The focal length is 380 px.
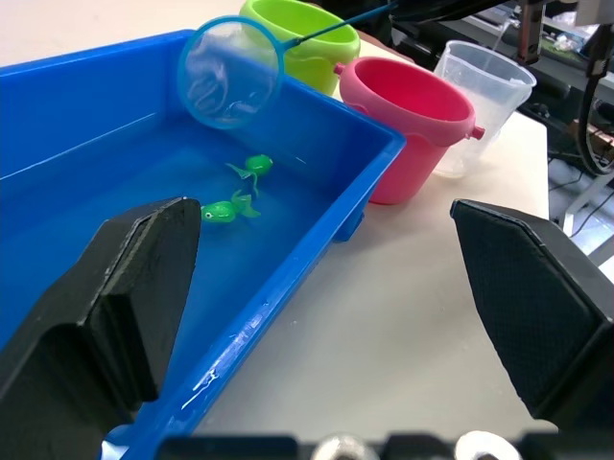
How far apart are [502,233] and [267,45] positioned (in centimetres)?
23.4

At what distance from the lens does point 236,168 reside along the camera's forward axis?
11.44 inches

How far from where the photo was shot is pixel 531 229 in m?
0.071

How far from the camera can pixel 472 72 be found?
34.0cm

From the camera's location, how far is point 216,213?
0.242 meters

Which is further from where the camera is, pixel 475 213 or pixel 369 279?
pixel 369 279

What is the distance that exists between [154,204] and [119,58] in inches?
8.28

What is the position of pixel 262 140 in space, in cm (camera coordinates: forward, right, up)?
(30.2, -3.5, 7.0)

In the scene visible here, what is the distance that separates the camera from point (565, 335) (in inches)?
2.40

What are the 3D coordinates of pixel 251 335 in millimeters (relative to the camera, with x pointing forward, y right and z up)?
(135, -19, -38)

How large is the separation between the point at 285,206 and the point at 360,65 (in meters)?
0.134

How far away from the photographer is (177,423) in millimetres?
108

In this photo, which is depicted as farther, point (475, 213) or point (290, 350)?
point (290, 350)

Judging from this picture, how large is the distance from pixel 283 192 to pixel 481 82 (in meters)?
0.213

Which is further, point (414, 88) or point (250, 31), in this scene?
point (414, 88)

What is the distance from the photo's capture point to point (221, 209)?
244mm

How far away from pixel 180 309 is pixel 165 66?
9.63 inches

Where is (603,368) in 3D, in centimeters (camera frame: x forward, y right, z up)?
(5.7, 4.6, -2.2)

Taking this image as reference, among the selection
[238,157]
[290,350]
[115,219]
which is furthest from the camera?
[238,157]

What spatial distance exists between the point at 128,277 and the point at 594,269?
0.255ft

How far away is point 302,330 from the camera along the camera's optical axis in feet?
0.743

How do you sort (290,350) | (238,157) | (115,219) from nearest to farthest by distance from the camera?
(115,219) → (290,350) → (238,157)

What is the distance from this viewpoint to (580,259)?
0.066 m
